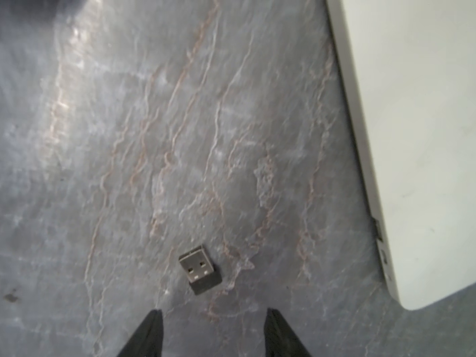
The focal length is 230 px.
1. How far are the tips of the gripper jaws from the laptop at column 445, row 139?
Something like 11.4 centimeters.
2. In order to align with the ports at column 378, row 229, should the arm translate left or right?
Right, judging by the image.
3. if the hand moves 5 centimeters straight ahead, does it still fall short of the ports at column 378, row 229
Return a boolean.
false
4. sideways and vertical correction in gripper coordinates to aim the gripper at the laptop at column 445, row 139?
Shift 8.9 centimeters right and 6.7 centimeters up.
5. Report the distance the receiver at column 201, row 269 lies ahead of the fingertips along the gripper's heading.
Around 1.8 centimeters forward.
